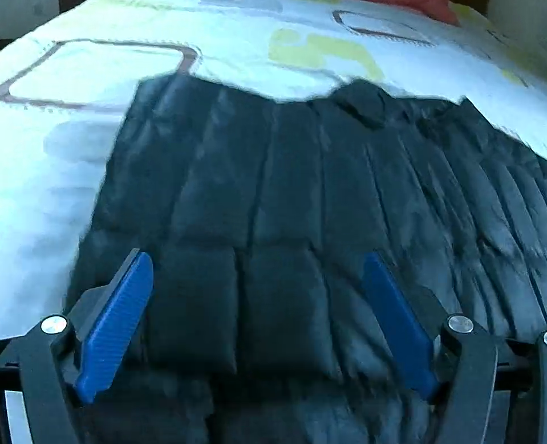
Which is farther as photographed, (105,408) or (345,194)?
(345,194)

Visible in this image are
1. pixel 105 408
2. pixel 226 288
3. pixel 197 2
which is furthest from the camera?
pixel 197 2

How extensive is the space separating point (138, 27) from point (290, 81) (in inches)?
10.91

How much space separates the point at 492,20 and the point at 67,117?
175.5cm

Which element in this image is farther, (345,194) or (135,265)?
(345,194)

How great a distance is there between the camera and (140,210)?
18.1 centimetres

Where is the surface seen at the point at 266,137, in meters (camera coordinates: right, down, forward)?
(-0.005, -0.062, 0.251)

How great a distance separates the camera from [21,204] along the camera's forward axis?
0.634 ft

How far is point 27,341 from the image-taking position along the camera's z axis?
64mm

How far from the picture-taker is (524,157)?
31.2 cm

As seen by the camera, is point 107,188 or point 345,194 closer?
point 107,188

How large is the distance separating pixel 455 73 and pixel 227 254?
561 millimetres

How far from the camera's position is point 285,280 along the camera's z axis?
176mm

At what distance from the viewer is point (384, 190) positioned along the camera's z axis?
0.237 metres

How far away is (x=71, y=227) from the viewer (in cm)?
19.2

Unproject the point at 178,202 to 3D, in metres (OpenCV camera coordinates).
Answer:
(-0.053, -0.010, 0.191)

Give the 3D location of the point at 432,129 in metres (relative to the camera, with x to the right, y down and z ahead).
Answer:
(0.154, -0.084, 0.305)

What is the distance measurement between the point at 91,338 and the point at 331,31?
0.631 m

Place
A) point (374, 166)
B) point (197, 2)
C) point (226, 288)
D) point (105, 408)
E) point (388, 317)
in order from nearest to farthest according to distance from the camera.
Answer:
point (388, 317) < point (105, 408) < point (226, 288) < point (374, 166) < point (197, 2)

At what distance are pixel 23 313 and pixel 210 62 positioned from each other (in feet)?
1.137

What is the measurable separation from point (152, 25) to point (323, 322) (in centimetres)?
51.5

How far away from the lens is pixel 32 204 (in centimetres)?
19.6

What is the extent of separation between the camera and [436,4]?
90.3 centimetres
